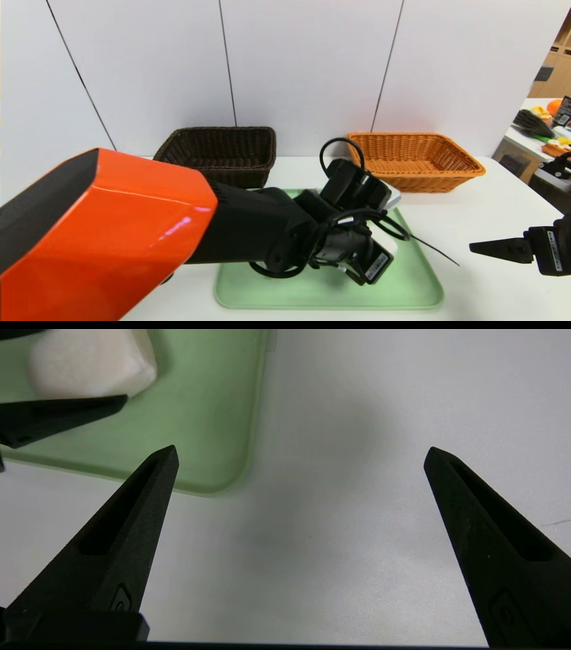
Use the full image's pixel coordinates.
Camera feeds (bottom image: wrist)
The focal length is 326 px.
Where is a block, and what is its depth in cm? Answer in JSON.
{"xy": [95, 350], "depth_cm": 20.7}
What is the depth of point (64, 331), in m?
0.208
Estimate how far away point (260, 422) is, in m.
0.234
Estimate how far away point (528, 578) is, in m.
0.064
